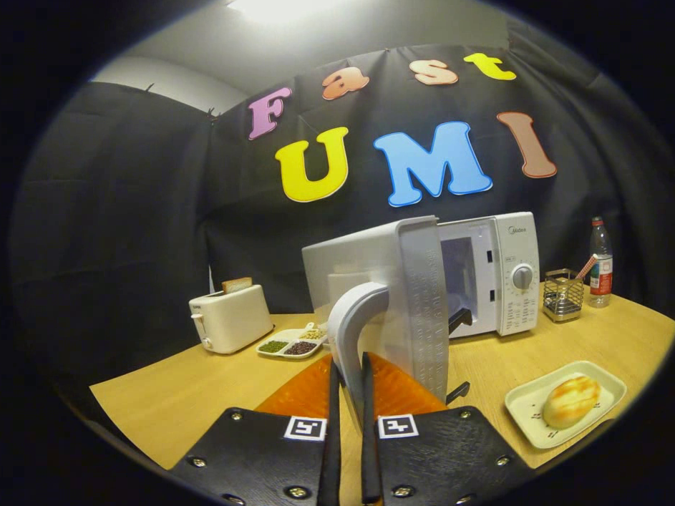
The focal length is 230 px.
**Relative to the camera, is the white toaster @ (230, 319) farther off than the wooden bench @ (187, 397)? Answer yes or no.**
yes

**Say whether the curved door handle @ (356, 319) sits closer to the lens than the divided dish @ (291, 343) does. Answer yes or no.**
yes

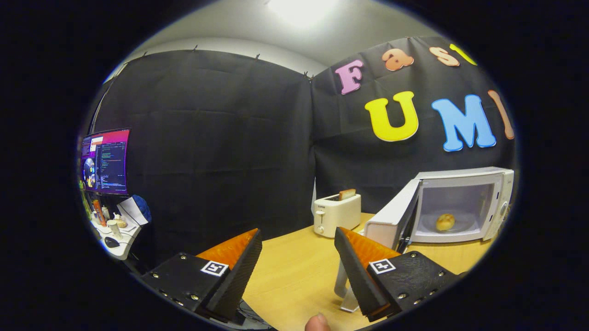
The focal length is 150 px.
**Relative to the camera, is the white toaster @ (336, 214) farther off than the wooden table @ (294, 271)? Answer yes or no.**
yes

**Say whether the surface at (258, 124) sits closer to the lens than the surface at (290, 242) does. Answer yes or no.**
no

